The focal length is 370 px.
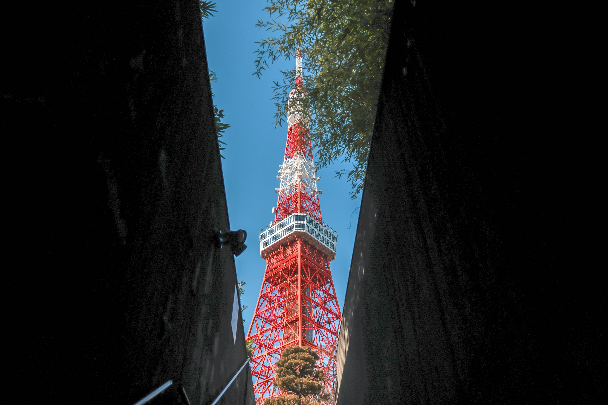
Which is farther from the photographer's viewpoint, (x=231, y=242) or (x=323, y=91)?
(x=323, y=91)

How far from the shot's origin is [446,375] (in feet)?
5.22

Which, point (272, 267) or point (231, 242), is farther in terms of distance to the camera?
point (272, 267)

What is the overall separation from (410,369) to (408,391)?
0.15m

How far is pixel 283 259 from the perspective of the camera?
87.7ft

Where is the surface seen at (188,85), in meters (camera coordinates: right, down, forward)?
(-0.58, -0.58, 1.85)

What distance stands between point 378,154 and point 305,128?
488 centimetres

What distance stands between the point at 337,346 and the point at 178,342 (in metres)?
4.58

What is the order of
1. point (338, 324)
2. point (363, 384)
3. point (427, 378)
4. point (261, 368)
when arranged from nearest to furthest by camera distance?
point (427, 378) → point (363, 384) → point (261, 368) → point (338, 324)

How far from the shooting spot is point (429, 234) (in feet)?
5.72

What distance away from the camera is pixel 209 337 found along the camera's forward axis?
8.83ft

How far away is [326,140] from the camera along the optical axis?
21.9 ft

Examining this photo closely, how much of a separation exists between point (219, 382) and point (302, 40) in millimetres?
4974

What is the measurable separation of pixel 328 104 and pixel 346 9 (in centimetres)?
153

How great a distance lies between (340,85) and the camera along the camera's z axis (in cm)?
589

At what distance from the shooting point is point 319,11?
469cm

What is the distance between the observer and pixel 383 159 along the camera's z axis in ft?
8.47

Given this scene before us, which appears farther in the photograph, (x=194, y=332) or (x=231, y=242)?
(x=231, y=242)

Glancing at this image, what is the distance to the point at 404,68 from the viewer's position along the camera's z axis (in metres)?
2.06

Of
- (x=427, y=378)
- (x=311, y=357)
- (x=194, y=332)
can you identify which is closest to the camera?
(x=427, y=378)

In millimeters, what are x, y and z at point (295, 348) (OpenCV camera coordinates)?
(-393, 6840, 17190)

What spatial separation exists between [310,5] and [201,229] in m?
4.06

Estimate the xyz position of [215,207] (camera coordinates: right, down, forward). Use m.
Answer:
(-0.65, 0.04, 2.68)
